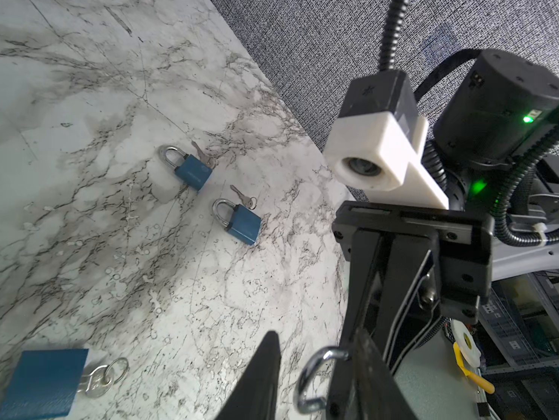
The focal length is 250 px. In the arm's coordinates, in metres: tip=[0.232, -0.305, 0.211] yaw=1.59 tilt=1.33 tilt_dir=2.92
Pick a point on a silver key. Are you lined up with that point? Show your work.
Silver key: at (248, 200)
Spot straight below the gripper: (127, 408)
Offset right in the image ≈ 0.058 m
Offset up in the image ≈ 0.243 m
Image right, in the arm's axes = (cos(yaw), sin(yaw)) = (cos(1.59), sin(1.59)) = (-0.019, 1.000)
Image up, in the arm's axes = (-sin(yaw), cos(yaw)) = (-1.000, -0.019)
Move = offset right * image right + offset up * image up = 0.058 * (-0.019, 1.000) + 0.243 * (-1.000, -0.019) = (-0.244, 0.053) m
Goal = tip + move = (0.232, -0.305) + (-0.244, 0.053) = (-0.012, -0.252) m
Length of the move = sqrt((-0.244)^2 + 0.053^2) = 0.250 m
Lined up (within 0.02 m)? 0.250 >= 0.02, so no
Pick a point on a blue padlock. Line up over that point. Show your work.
Blue padlock: at (242, 225)
Spot straight below the gripper: (127, 408)
Offset right in the image ≈ 0.053 m
Offset up in the image ≈ 0.186 m
Image right, in the arm's axes = (cos(yaw), sin(yaw)) = (cos(1.59), sin(1.59)) = (-0.019, 1.000)
Image up, in the arm's axes = (-sin(yaw), cos(yaw)) = (-1.000, -0.019)
Move = offset right * image right + offset up * image up = 0.053 * (-0.019, 1.000) + 0.186 * (-1.000, -0.019) = (-0.187, 0.049) m
Goal = tip + move = (0.232, -0.305) + (-0.187, 0.049) = (0.045, -0.256) m
Length of the move = sqrt((-0.187)^2 + 0.049^2) = 0.193 m
Lined up before moving (within 0.02 m)? 0.193 >= 0.02, so no
